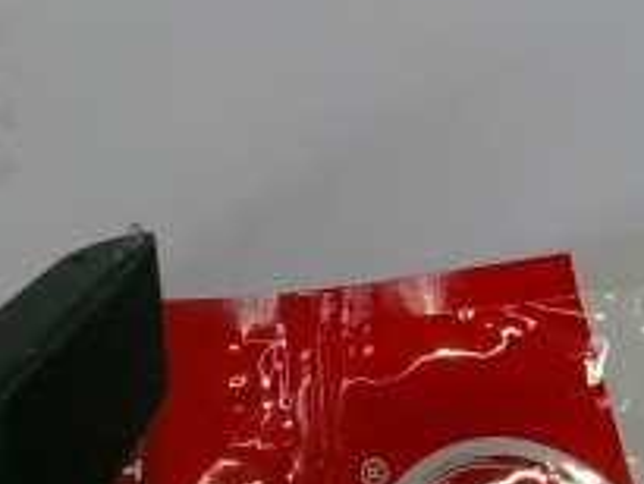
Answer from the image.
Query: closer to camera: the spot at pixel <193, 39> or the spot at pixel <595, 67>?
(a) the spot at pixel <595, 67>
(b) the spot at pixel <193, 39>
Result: a
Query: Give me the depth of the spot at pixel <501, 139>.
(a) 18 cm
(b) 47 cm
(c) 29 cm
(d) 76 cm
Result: a
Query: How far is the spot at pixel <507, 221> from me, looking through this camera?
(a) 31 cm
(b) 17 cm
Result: b
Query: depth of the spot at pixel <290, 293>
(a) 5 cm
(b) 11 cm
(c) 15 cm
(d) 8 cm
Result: c
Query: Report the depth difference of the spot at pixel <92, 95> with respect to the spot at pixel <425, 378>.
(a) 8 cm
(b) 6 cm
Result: a
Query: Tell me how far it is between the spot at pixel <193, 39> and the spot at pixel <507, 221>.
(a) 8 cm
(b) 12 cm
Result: b
